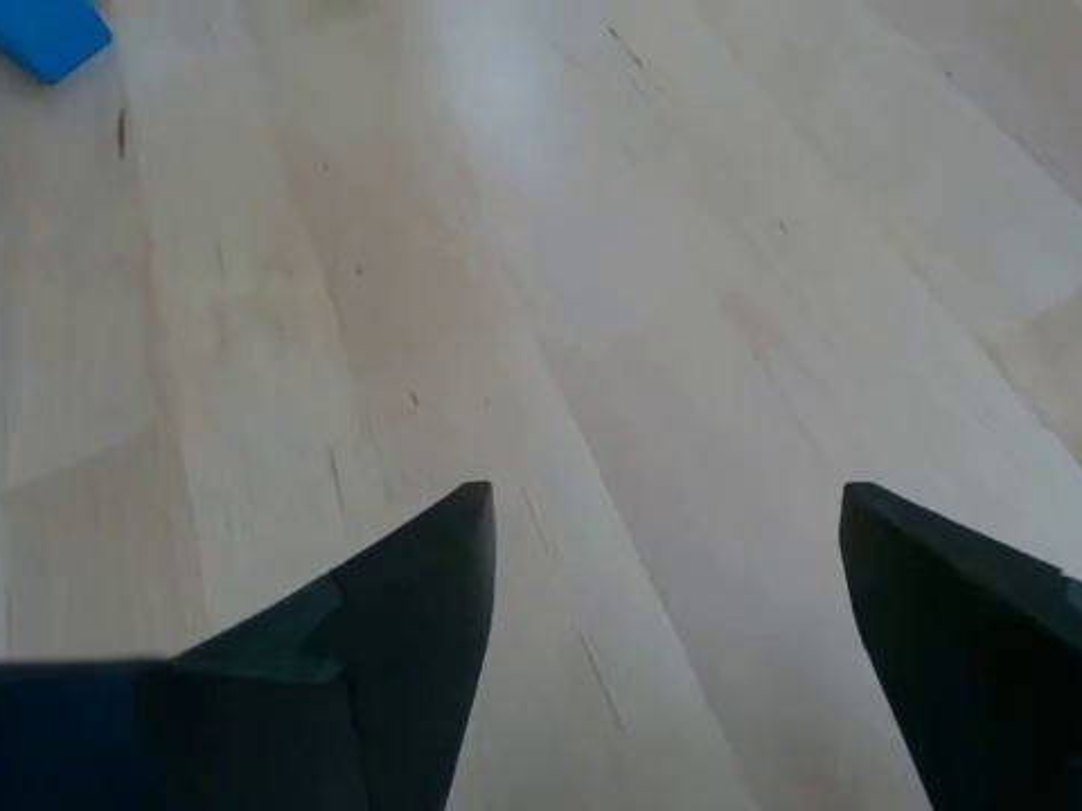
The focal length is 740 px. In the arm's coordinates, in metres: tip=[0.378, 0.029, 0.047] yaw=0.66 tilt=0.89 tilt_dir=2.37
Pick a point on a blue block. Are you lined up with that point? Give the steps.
Blue block: at (30, 41)
Spot straight below the gripper: (688, 610)
Offset right in the picture: about -0.217 m
Offset up in the picture: about 0.198 m
Picture right, in the arm's axes = (cos(yaw), sin(yaw)) = (cos(0.66), sin(0.66)) = (0.790, 0.613)
Picture up, in the arm's axes = (-sin(yaw), cos(yaw)) = (-0.613, 0.790)
Move = offset right * picture right + offset up * picture up = -0.217 * (0.790, 0.613) + 0.198 * (-0.613, 0.790) = (-0.293, 0.023) m
Target = tip + move = (0.378, 0.029) + (-0.293, 0.023) = (0.085, 0.052) m
Distance to move = sqrt((-0.293)^2 + 0.023^2) = 0.294 m
Lined up (within 0.02 m)? 0.294 >= 0.02, so no
